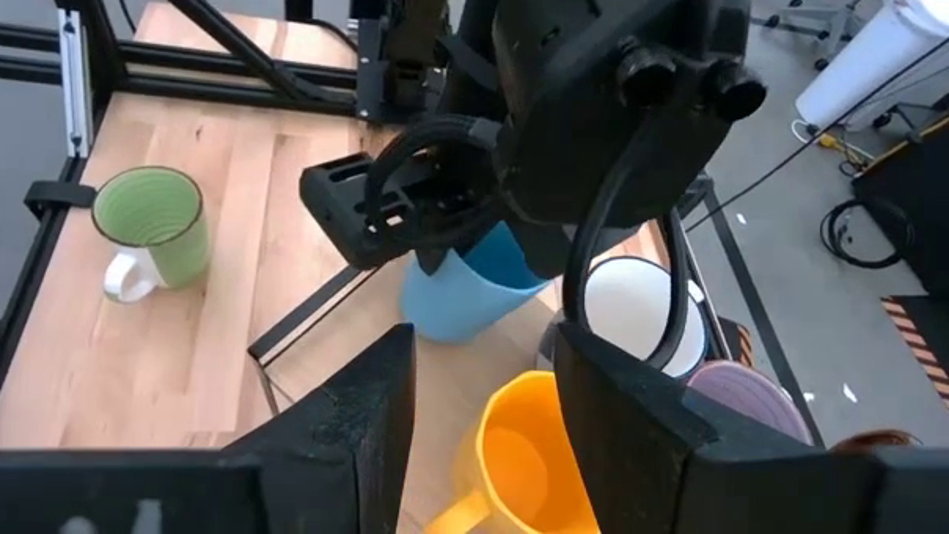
Question: If the end effector should aim straight at the orange mug at pixel x=517, y=481, what in-plane move is needed in mm? Answer in a sentence.
Answer: The gripper is lined up with the orange mug at pixel x=517, y=481 once it moves 41 millimeters right and 211 millimeters down.

Question: On which side, left or right, of the fingers is the white handle at pixel x=123, y=289? Answer in a sentence.
Answer: With the gripper as reference, the white handle at pixel x=123, y=289 sits to the left.

Question: Distance from the jaw tips to the orange mug at pixel x=517, y=481 along the approach axis in mm? Answer in a sentence.
Answer: The approach depth from the fingertips to the orange mug at pixel x=517, y=481 is about 174 millimeters.

Question: How far off is the white handle at pixel x=123, y=289 from whoever took this picture in mm? Answer in a sentence.
Answer: The white handle at pixel x=123, y=289 sits 436 millimeters from the camera.

Question: Please say distance from gripper finger tip until the blue mug at pixel x=483, y=283. (Unit: mm) Answer in a sentence.
Answer: Distance from the claw tips to the blue mug at pixel x=483, y=283 is estimated at 211 millimeters.

